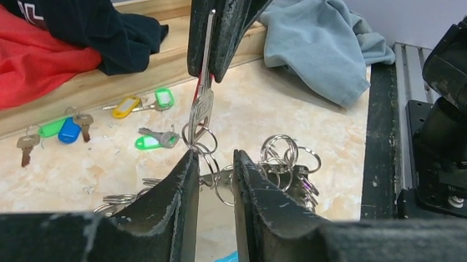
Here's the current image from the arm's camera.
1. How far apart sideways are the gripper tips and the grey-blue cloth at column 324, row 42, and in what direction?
Around 16.2 cm right.
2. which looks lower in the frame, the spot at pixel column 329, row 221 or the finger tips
The spot at pixel column 329, row 221 is lower in the frame.
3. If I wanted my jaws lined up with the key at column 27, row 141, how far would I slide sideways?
About 22.5 cm left, I think.
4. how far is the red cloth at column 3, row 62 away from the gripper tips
About 34.0 cm.
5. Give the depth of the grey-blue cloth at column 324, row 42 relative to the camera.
49.2 cm.
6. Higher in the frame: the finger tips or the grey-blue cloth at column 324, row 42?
In the frame, the grey-blue cloth at column 324, row 42 appears higher than the finger tips.
